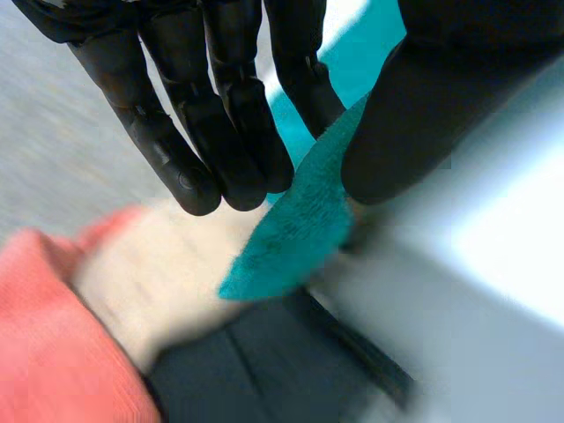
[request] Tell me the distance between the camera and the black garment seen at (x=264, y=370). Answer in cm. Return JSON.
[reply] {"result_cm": 19.7}
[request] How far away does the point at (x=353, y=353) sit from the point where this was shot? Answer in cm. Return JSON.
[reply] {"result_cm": 17.6}
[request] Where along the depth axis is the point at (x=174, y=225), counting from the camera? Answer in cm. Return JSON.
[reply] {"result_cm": 27.5}
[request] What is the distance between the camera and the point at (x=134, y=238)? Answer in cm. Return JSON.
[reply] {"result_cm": 27.7}
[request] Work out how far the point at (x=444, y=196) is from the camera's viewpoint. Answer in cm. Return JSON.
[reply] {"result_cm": 22.0}
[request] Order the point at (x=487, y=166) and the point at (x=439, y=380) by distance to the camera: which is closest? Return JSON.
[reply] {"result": "point at (x=439, y=380)"}
